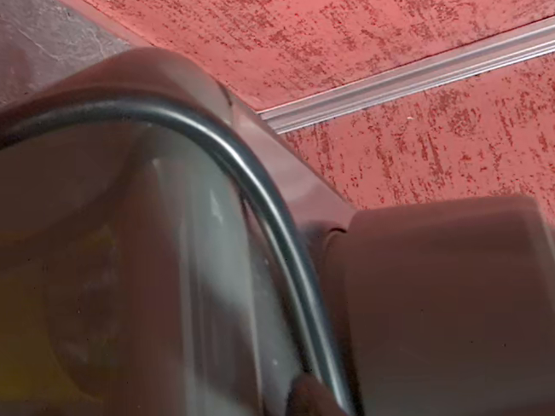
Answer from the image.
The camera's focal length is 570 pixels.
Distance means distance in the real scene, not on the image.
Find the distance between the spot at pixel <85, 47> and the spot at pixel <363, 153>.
53.7 centimetres

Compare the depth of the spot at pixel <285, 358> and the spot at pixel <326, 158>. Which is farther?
the spot at pixel <326, 158>

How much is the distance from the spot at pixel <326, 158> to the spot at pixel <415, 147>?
12.8 centimetres

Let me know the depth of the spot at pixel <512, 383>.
11.1 centimetres

